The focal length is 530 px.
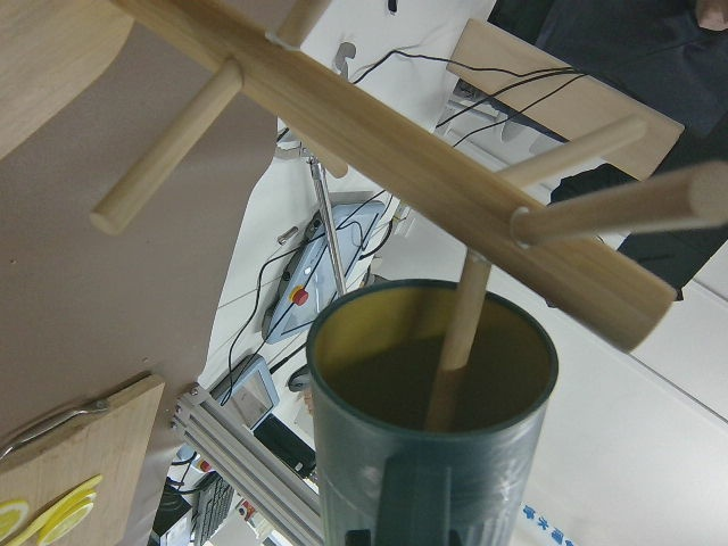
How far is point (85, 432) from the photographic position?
474 mm

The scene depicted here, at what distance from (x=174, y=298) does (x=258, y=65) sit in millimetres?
346

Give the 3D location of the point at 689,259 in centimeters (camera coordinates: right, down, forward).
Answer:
(52.8, -2.6, 85.7)

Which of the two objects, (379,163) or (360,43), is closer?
(379,163)

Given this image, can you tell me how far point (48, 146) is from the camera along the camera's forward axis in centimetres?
29.2

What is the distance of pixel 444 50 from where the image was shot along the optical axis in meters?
0.914

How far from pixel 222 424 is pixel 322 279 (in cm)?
43.2

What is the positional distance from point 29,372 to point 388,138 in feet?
1.169

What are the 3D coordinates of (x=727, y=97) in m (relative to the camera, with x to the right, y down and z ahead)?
(0.738, -0.364, 1.069)

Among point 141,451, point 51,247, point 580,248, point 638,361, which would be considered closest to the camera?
point 580,248

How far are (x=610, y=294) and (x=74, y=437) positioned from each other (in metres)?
0.472

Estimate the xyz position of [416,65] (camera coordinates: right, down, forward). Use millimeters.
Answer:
(85, -344, 864)

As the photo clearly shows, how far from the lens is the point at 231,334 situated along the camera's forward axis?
0.903 metres

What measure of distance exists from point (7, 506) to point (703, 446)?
100.73 inches

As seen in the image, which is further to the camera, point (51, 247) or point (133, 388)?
point (133, 388)

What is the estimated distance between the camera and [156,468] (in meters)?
0.693

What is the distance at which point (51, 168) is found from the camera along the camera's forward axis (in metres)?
0.303

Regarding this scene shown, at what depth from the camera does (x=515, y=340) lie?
0.616ft

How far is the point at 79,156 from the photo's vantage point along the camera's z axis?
313mm

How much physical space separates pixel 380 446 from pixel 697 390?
2.507m

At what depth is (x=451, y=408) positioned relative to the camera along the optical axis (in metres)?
0.185

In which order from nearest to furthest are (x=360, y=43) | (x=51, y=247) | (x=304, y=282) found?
(x=51, y=247) → (x=360, y=43) → (x=304, y=282)

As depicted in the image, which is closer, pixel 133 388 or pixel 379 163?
pixel 379 163
